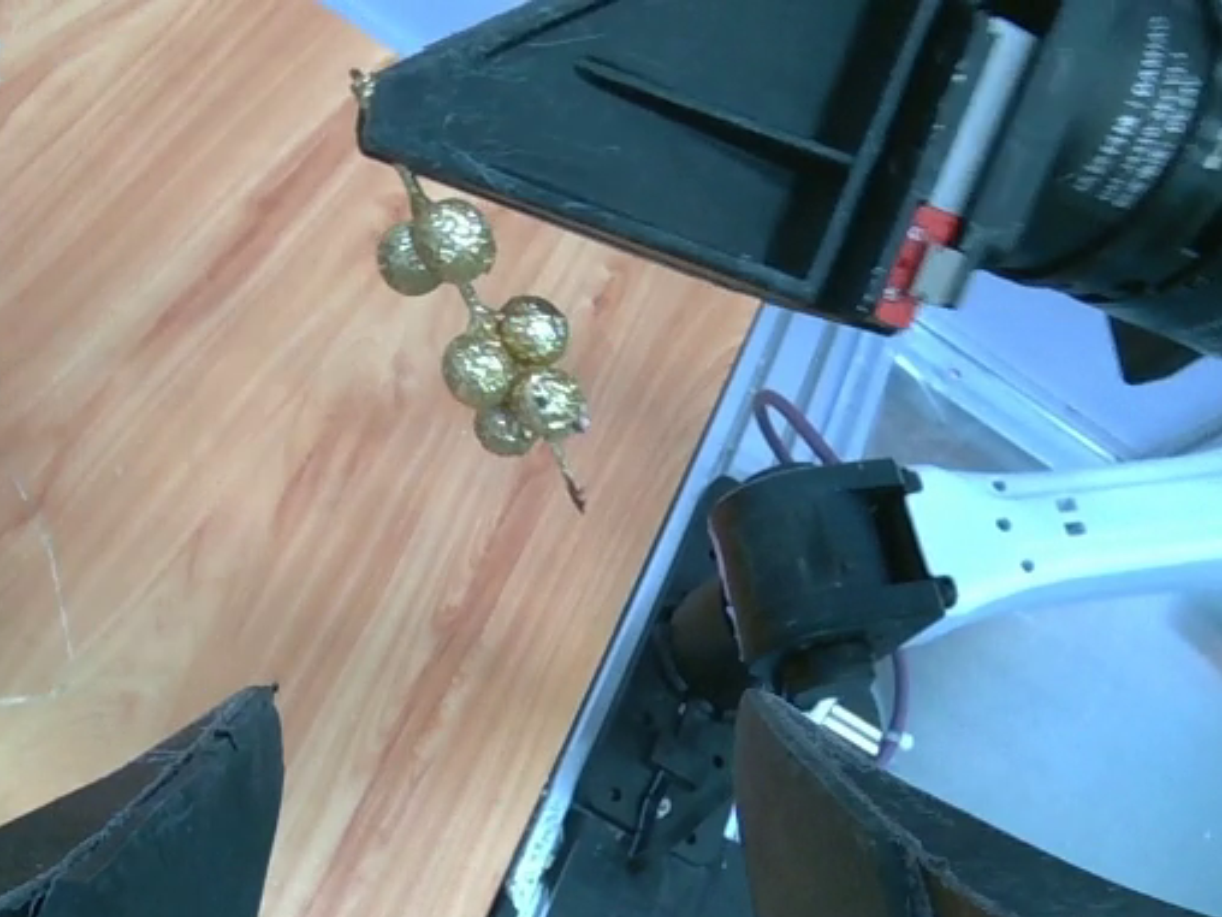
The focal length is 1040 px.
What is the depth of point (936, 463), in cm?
62.5
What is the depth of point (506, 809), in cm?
45.4
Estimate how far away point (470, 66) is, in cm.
16.7
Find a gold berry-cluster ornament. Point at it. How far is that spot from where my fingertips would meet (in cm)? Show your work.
Where the fingertips would meet: at (504, 709), depth ≈ 14.9 cm
Gold berry-cluster ornament: at (513, 386), depth ≈ 19.1 cm
Forward = object depth − fingertip depth = 19.1 − 14.9 = 4.2 cm
Right of the fingertips ≈ 0.1 cm
Down from the fingertips ≈ -5.4 cm
Straight-line distance = √(forward² + right² + down²) = √(4.2² + 0.1² + (-5.4)²) = 6.8 cm
